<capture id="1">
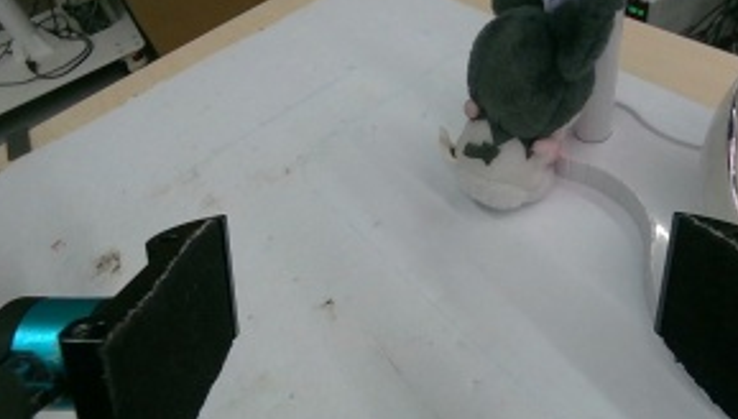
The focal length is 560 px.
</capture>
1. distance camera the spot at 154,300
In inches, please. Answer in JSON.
{"estimate_in": 2.9}
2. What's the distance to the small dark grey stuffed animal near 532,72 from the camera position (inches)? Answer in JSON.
{"estimate_in": 9.6}
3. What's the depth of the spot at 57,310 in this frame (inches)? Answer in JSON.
{"estimate_in": 3.0}
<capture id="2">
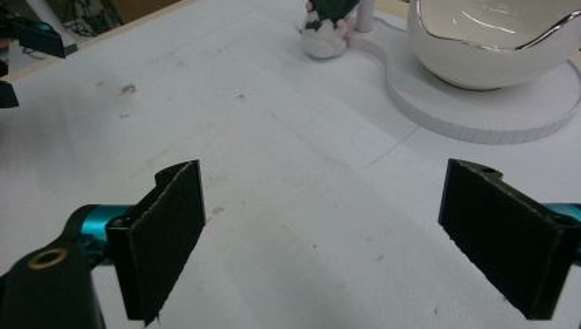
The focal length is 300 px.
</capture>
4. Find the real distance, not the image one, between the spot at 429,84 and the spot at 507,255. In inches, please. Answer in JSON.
{"estimate_in": 9.5}
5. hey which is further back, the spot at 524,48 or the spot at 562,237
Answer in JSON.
{"estimate": "spot at 524,48"}
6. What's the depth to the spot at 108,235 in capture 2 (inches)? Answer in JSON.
{"estimate_in": 2.5}
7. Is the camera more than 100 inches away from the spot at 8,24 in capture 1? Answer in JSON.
{"estimate": false}
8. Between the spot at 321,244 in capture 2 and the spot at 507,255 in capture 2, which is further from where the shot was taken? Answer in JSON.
{"estimate": "spot at 321,244 in capture 2"}
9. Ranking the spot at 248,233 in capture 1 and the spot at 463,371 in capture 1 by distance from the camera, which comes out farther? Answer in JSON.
{"estimate": "spot at 248,233 in capture 1"}
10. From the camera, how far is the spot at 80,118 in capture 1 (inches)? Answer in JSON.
{"estimate_in": 20.3}
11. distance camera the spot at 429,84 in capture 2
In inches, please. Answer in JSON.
{"estimate_in": 11.0}
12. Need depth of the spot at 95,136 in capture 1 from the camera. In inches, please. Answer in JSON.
{"estimate_in": 18.0}
